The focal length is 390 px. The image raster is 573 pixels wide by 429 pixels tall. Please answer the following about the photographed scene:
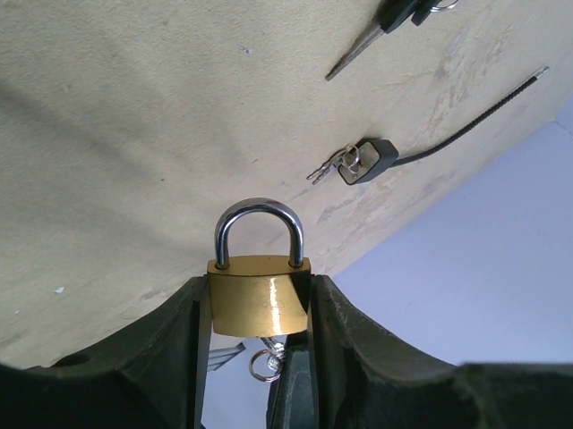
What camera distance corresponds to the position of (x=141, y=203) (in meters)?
0.18

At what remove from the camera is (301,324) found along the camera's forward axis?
14.6cm

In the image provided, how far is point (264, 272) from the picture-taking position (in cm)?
13.6

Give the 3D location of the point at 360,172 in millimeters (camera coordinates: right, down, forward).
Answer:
(50, -29, 264)

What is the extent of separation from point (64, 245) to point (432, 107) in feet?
0.87

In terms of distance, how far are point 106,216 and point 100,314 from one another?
11.0 centimetres

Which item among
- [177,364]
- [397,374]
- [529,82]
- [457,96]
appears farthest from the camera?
[529,82]

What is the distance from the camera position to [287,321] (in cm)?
14.4

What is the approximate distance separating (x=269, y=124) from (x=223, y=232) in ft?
0.24

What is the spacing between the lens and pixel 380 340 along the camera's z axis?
0.279ft

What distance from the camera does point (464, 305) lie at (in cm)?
66.6

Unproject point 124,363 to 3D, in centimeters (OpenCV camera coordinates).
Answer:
(-2.9, 2.7, 6.8)

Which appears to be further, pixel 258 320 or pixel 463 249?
pixel 463 249

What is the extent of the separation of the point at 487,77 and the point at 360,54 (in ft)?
0.61

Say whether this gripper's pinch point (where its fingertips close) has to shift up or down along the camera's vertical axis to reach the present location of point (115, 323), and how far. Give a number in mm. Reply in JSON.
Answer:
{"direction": "down", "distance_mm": 52}

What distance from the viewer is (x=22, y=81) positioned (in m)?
0.10

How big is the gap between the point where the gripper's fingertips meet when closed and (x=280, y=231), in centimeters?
18.6

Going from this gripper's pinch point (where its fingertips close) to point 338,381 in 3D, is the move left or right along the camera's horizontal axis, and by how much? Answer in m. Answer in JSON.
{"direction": "right", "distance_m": 0.021}

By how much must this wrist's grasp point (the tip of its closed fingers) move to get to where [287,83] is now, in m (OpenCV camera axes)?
(0.010, -0.083, 0.019)

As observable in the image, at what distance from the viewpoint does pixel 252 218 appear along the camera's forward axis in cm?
28.4

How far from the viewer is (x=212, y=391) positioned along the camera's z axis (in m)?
0.73

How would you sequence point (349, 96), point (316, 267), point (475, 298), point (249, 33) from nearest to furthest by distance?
point (249, 33) < point (349, 96) < point (316, 267) < point (475, 298)

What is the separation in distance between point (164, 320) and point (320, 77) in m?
0.13

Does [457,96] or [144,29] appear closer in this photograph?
[144,29]

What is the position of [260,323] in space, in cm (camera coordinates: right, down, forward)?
(-1.0, 4.0, 14.2)

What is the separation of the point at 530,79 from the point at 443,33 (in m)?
0.24

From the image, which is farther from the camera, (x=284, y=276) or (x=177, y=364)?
(x=284, y=276)
